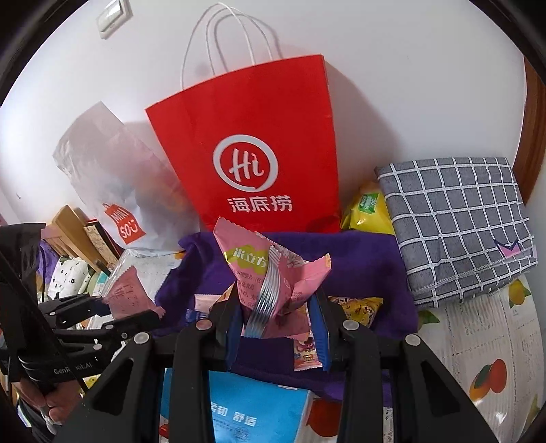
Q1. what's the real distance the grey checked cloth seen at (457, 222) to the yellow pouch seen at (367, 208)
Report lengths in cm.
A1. 16

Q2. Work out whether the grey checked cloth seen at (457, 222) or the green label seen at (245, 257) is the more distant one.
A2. grey checked cloth

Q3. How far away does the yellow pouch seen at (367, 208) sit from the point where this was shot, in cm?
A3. 30

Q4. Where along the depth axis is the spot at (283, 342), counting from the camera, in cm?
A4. 23

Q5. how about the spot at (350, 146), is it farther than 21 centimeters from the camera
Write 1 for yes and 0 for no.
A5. 1

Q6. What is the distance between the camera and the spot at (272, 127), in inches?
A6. 8

